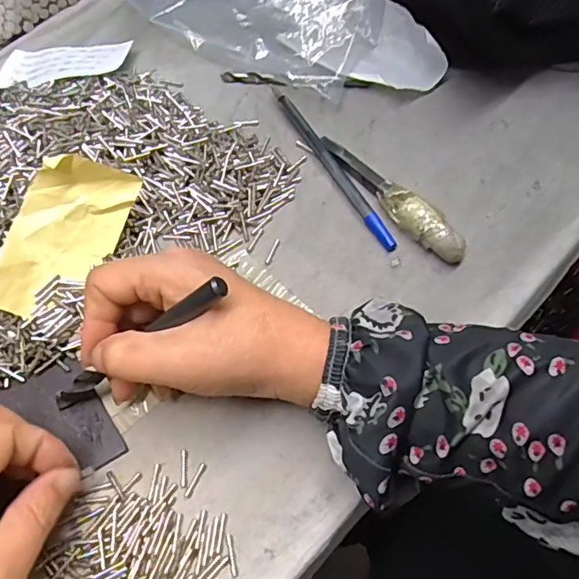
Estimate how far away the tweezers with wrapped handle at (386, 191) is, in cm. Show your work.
Opposite edges: (321, 139), (464, 257)
Physical size across the view ≈ 11.0 cm
Size in pixels = sqrt((464 - 321)^2 + (257 - 139)^2) = 185 px
Focal length ≈ 530 px
Depth = focal length * physical size / size in pixels = 530 * 11.0 / 185 = 31.5 cm
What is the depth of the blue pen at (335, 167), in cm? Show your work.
Opposite edges: (273, 90), (394, 250)
Physical size across the view ≈ 12.5 cm
Size in pixels = sqrt((394 - 273)^2 + (250 - 90)^2) = 201 px
Depth = focal length * physical size / size in pixels = 530 * 12.5 / 201 = 33.0 cm
